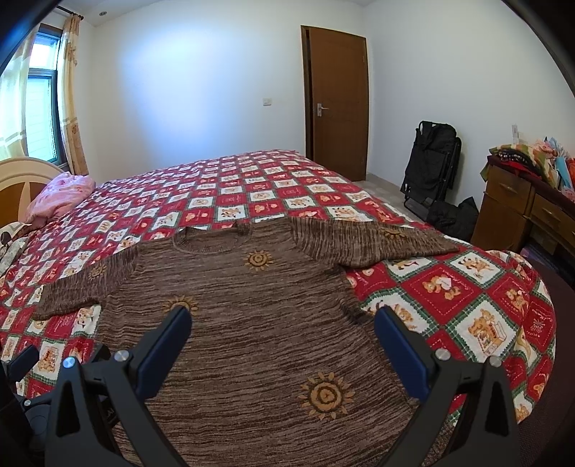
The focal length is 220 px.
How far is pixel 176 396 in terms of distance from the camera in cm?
18.5

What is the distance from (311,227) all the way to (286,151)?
1097 mm

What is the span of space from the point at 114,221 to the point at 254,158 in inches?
32.46

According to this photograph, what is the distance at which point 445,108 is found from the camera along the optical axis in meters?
1.23

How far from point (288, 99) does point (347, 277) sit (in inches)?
94.98

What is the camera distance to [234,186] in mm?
778

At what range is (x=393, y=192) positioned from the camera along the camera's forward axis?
7.403 feet

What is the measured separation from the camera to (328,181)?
0.77 meters

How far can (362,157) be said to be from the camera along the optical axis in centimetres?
258.1

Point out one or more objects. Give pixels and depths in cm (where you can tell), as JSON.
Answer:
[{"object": "brown door", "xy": [337, 97], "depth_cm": 208.7}, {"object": "wooden dresser", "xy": [517, 208]}, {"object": "folded black stroller", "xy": [431, 161], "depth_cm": 150.9}]

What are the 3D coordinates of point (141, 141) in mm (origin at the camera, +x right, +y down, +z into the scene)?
(-1510, -1120, 1833)

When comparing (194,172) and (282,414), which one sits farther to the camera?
(194,172)

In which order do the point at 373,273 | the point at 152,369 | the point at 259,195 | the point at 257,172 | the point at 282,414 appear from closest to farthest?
1. the point at 152,369
2. the point at 282,414
3. the point at 373,273
4. the point at 259,195
5. the point at 257,172

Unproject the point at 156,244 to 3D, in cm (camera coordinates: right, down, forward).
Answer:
(-27.8, -0.3, 43.4)

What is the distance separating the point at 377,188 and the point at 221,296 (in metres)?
2.61

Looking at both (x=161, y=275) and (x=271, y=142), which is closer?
(x=161, y=275)

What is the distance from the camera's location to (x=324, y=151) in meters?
2.40

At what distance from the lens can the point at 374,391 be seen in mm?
172
